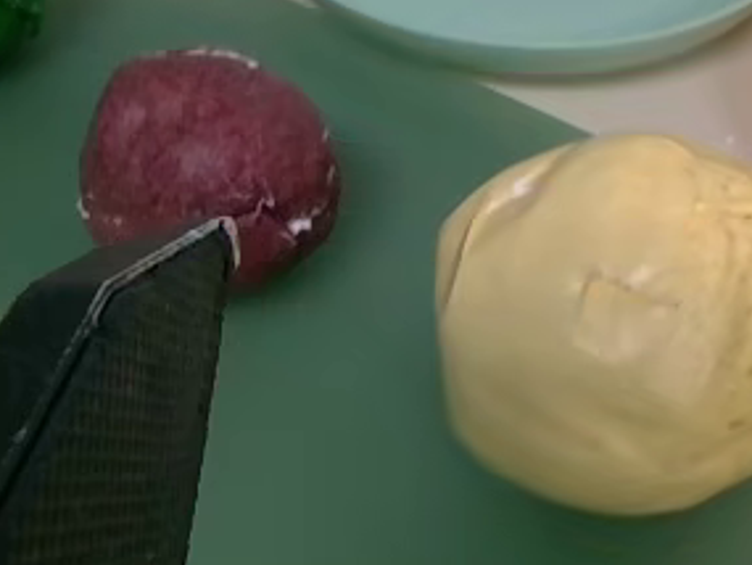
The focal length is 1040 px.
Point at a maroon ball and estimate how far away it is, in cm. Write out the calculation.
Location: (201, 135)
Edge pixels: (94, 122), (336, 206)
Span in pixels = sqrt((336 - 94)^2 + (206 - 122)^2) = 256 px
Actual span: about 5.8 cm
Depth = focal length * actual span / span in pixels = 1040 * 5.8 / 256 = 23.6 cm
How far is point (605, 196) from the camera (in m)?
0.188
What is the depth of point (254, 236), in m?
0.234
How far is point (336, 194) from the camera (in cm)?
25.6
